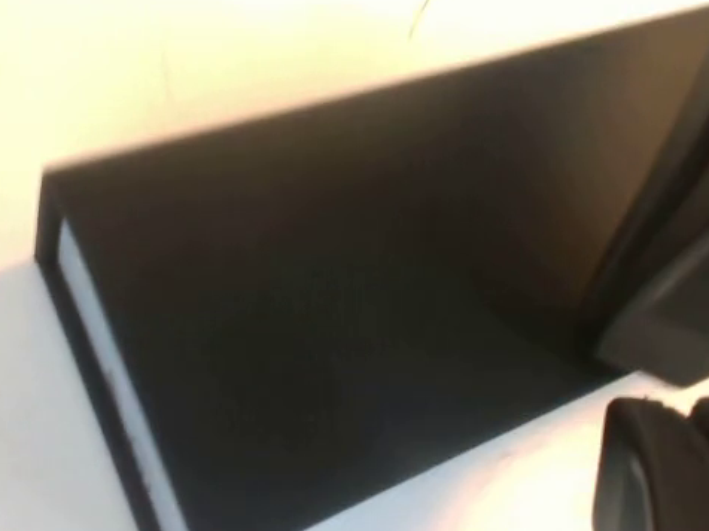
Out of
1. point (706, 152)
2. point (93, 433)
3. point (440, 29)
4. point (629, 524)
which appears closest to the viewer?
point (629, 524)

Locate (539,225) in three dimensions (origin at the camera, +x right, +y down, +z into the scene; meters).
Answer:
(0.033, -0.007, 0.161)

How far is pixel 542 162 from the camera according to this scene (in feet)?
0.546

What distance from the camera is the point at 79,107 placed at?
0.195 m

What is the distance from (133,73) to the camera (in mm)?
202

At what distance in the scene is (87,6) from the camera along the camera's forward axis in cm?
20.5

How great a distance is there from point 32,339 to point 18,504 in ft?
0.103

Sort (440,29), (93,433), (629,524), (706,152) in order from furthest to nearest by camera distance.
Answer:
(440,29)
(93,433)
(706,152)
(629,524)

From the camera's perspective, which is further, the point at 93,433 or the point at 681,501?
the point at 93,433

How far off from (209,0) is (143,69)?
0.027 metres

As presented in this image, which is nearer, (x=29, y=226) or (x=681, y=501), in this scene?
(x=681, y=501)

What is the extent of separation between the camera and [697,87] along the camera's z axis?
0.120 metres

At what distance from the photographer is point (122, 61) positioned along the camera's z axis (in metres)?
0.202

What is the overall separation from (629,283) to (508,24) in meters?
0.118

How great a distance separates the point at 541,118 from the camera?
0.170m

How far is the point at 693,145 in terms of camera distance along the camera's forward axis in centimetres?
12.4

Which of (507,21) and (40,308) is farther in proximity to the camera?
(507,21)

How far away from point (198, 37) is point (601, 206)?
0.102m

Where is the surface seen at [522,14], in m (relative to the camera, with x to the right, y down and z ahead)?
(0.045, -0.068, 0.247)

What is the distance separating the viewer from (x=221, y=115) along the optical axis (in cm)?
20.6

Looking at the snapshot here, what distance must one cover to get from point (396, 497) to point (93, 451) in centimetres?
6.1

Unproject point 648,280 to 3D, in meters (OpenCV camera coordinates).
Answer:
(0.047, 0.002, 0.144)

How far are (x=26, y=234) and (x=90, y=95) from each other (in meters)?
0.035
